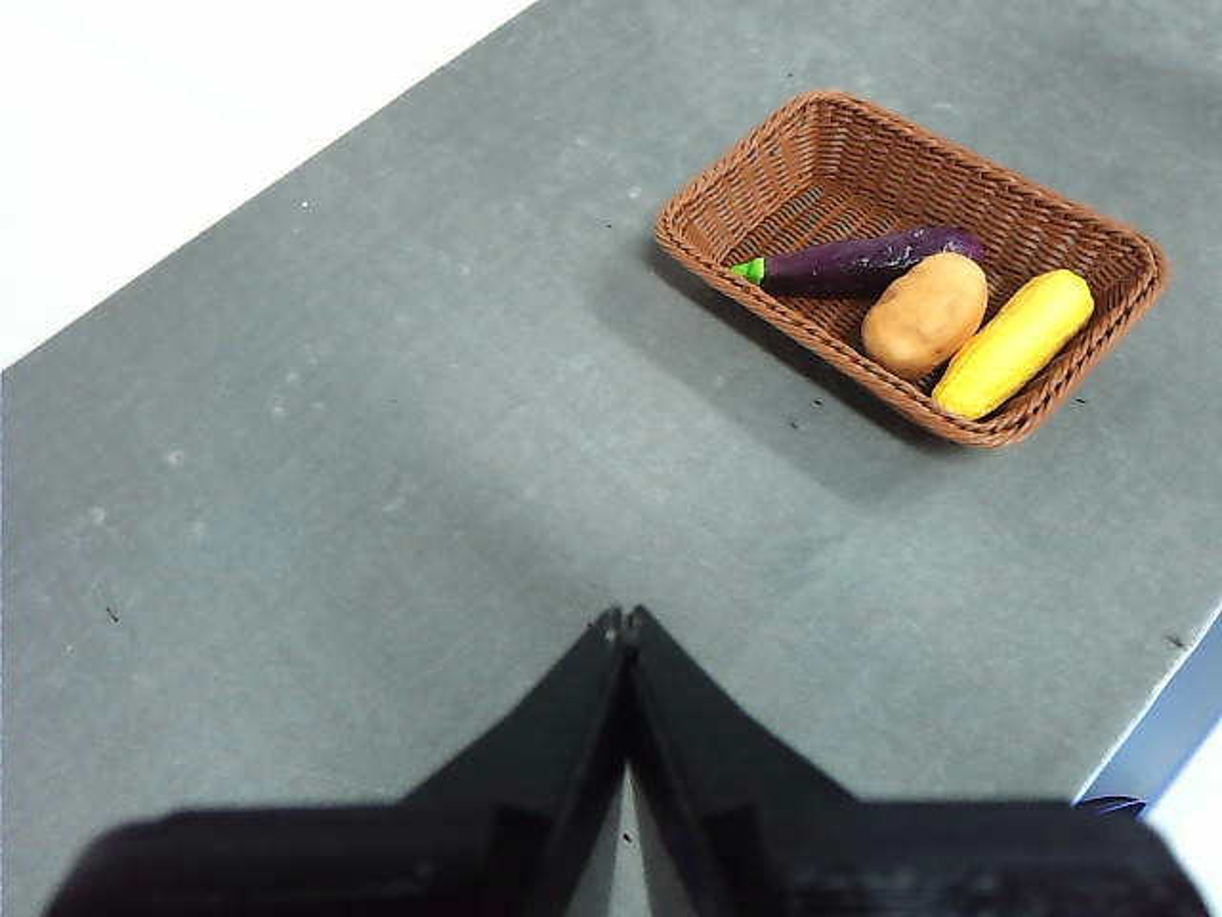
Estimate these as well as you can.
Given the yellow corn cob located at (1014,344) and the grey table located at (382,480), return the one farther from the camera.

the grey table

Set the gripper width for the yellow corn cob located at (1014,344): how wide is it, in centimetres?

~4.2 centimetres

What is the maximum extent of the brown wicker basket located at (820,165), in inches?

~11.5 inches

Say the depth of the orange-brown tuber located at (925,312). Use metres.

~0.544 metres

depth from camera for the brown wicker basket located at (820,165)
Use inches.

~27.3 inches

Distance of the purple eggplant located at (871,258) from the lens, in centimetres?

~58.9 centimetres

